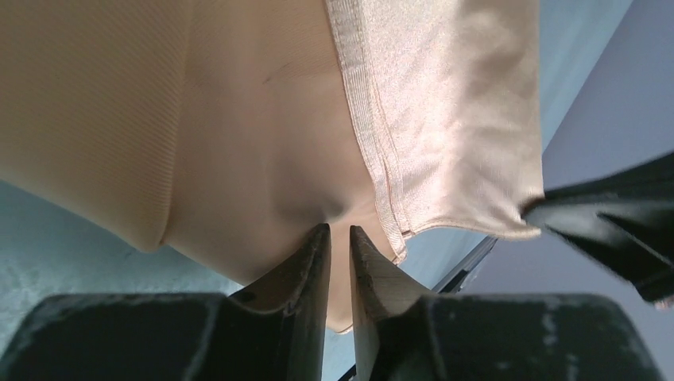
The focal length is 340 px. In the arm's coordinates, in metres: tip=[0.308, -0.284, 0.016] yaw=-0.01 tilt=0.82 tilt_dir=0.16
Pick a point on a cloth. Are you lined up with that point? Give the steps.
Cloth: at (221, 123)
Spot straight below the gripper: (333, 231)
Offset right in the picture ≈ -0.034 m
Offset up in the picture ≈ 0.067 m
Picture right, in the arm's axes = (cos(yaw), sin(yaw)) = (cos(-0.01), sin(-0.01)) = (1.000, -0.010)
Picture up, in the arm's axes = (-sin(yaw), cos(yaw)) = (0.010, 1.000)
Move = offset right × picture right + offset up × picture up = -0.034 × (1.000, -0.010) + 0.067 × (0.010, 1.000) = (-0.033, 0.067) m
Target = tip + move = (0.308, -0.284) + (-0.033, 0.067) = (0.275, -0.217) m
Length of the move = √((-0.033)² + 0.067²) = 0.075 m
Lined up (within 0.02 m)? 0.075 ≥ 0.02, so no
